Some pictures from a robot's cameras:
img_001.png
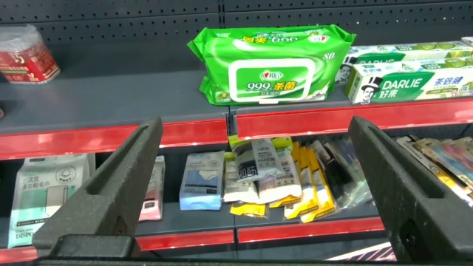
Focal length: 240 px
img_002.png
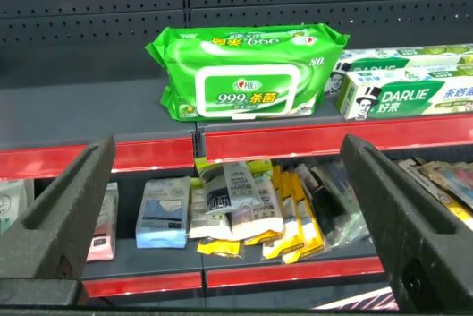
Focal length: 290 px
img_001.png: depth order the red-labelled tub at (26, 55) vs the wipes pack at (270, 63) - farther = the red-labelled tub
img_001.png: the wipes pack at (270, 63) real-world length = 154 mm
